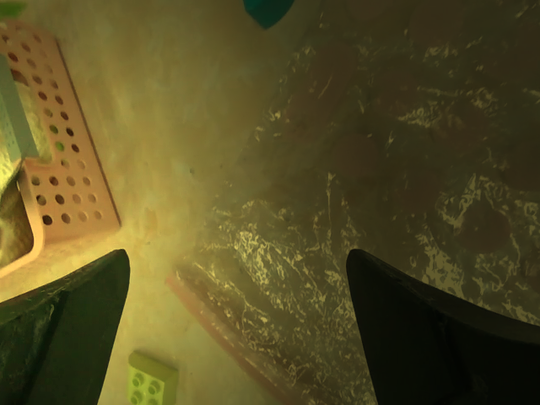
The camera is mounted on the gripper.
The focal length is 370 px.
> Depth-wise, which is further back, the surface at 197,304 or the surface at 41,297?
surface at 197,304
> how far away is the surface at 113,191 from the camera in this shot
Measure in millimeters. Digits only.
308
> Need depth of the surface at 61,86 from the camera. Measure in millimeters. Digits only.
304
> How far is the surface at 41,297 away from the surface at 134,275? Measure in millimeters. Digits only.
228
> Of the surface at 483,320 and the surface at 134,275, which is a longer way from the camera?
surface at 134,275
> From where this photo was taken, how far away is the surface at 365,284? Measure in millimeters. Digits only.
131
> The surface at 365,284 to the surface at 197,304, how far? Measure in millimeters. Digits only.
185
